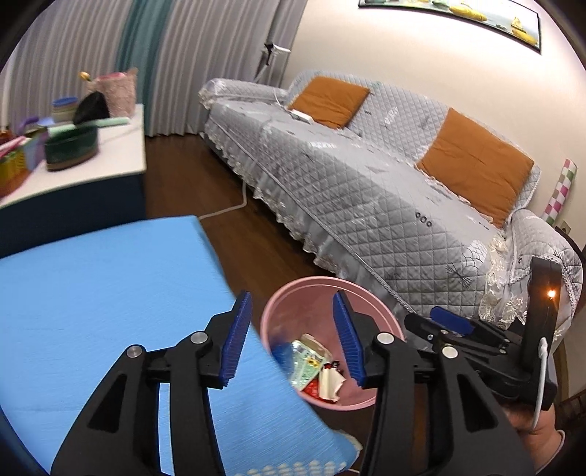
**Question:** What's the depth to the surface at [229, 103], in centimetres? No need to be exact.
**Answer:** about 127 cm

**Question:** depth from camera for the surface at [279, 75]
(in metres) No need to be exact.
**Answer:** about 1.92 m

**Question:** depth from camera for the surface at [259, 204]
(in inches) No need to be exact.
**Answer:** about 45 in

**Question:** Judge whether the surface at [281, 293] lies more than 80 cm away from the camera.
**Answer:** no

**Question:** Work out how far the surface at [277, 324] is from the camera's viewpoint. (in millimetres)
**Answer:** about 390 mm

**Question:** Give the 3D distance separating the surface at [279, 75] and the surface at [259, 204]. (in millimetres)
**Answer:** about 1722 mm

